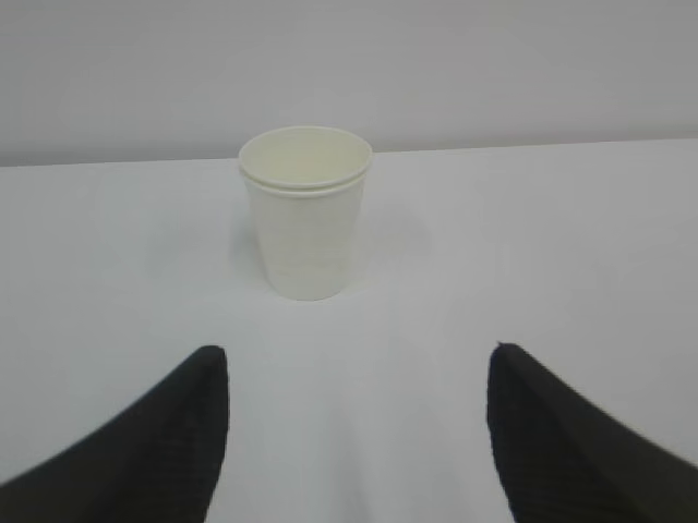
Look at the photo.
**From the camera, how far is the spot at x=247, y=493 in centimetres?**
approx. 22.4 centimetres

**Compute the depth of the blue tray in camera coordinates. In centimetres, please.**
no blue tray in view

**What distance is the spot at x=100, y=108 from the camera at in centimetres?**
approx. 46.2 centimetres

